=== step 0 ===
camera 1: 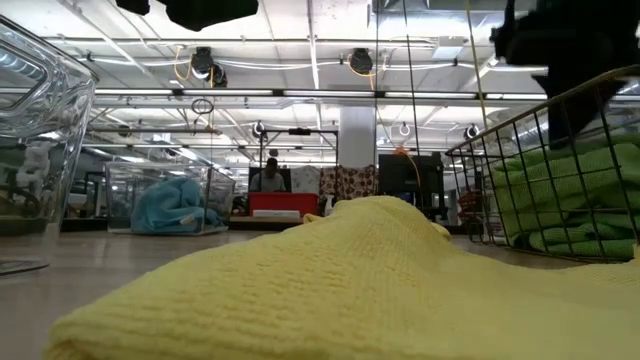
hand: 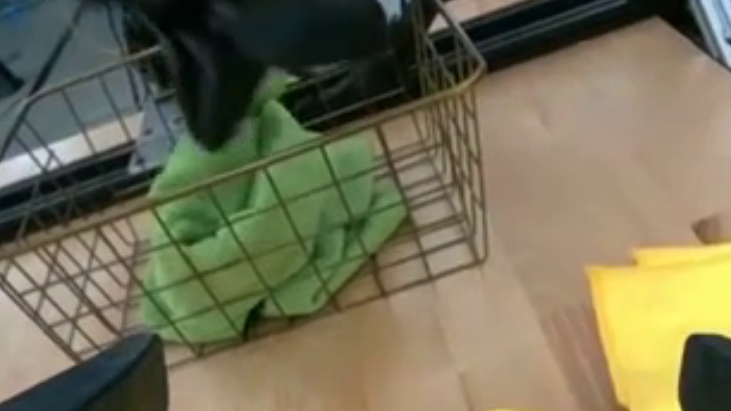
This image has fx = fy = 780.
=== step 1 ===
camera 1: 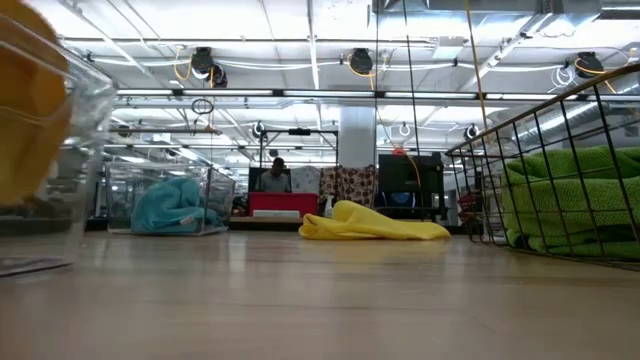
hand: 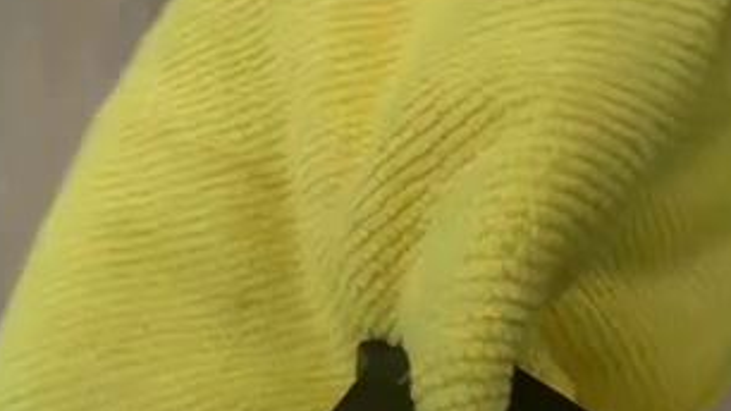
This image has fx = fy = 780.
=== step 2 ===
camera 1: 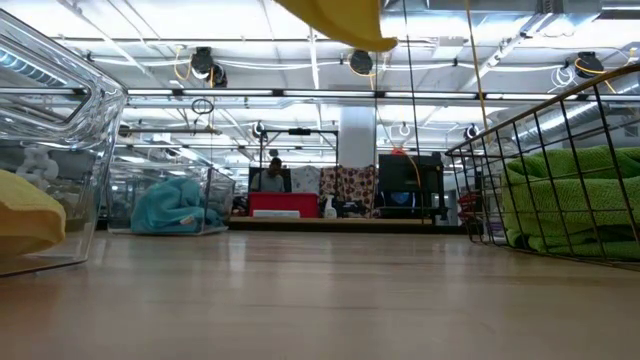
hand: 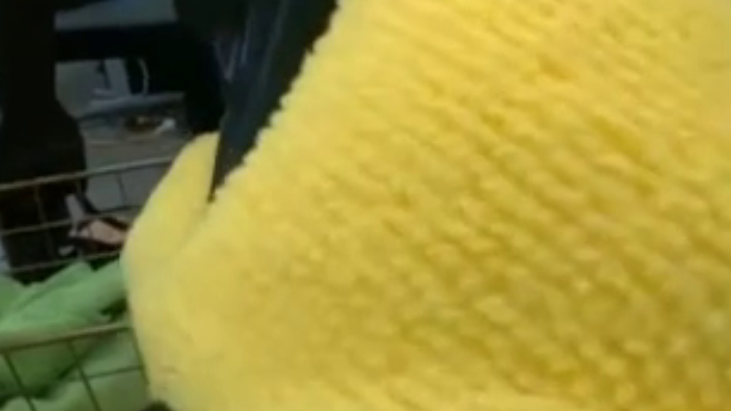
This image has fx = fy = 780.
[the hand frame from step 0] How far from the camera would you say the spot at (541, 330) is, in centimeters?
about 39.3 centimeters

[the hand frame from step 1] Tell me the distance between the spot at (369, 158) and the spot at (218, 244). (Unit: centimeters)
about 3.1 centimeters

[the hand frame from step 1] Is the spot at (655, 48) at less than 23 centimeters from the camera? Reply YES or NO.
YES

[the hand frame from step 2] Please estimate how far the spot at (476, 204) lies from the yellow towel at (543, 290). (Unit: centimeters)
about 0.9 centimeters

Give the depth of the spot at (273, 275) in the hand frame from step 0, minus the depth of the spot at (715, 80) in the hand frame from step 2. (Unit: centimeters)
36.1 centimeters

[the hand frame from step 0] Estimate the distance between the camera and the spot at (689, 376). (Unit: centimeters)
about 10.7 centimeters

